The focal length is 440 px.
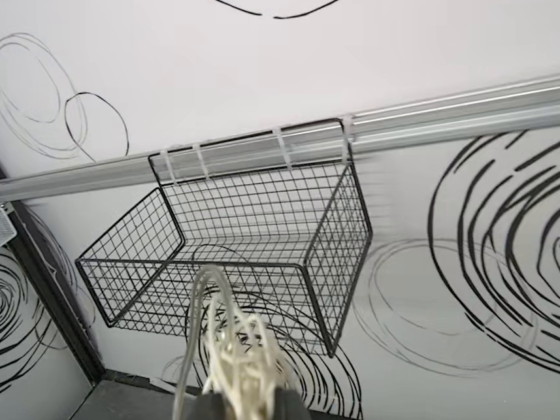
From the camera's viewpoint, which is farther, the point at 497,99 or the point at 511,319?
the point at 511,319

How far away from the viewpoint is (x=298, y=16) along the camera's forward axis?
415 mm

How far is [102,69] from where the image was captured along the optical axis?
549 millimetres

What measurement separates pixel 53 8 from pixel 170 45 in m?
0.180

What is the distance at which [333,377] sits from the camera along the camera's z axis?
68.1 cm

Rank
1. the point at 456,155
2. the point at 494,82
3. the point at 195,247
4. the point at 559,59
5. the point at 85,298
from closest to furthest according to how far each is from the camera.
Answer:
the point at 559,59 < the point at 494,82 < the point at 456,155 < the point at 195,247 < the point at 85,298

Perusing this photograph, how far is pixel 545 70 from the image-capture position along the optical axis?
0.365 metres

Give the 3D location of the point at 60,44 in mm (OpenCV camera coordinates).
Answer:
(-299, -209, 554)

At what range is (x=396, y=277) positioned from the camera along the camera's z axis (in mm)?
548

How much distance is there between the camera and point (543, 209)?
43.4cm

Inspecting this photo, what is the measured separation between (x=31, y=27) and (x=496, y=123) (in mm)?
575

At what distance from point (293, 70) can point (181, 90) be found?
15.0cm

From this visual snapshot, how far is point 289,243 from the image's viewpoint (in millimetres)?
591

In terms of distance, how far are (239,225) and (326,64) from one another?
0.259m

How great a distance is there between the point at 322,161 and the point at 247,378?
371 mm

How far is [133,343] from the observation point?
0.878m

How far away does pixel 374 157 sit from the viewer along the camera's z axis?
47.3cm

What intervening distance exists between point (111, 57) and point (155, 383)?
0.597m

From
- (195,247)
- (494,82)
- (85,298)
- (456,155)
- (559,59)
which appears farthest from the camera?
(85,298)

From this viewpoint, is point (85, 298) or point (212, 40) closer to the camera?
point (212, 40)

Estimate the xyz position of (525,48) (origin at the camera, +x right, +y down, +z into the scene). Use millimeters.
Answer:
(197, -124, 362)

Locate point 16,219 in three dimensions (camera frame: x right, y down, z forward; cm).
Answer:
(-49.9, 1.6, 79.2)

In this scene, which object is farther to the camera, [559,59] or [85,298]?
[85,298]
